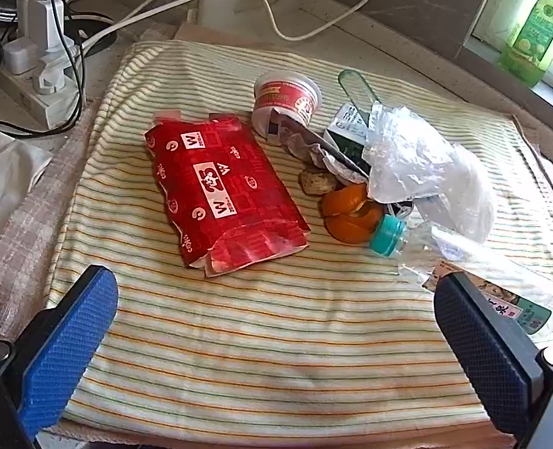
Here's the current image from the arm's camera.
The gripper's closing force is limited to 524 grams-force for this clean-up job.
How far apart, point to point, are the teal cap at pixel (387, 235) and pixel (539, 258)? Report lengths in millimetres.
222 mm
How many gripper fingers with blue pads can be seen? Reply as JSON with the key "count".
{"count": 2}
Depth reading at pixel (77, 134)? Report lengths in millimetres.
340 mm
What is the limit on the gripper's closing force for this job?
The closing force is limited to 524 grams-force.
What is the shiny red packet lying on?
The red packet is lying on a striped cloth.
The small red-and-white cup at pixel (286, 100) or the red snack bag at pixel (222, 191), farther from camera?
the small red-and-white cup
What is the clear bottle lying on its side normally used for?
It is normally used for holding a drink or another liquid.
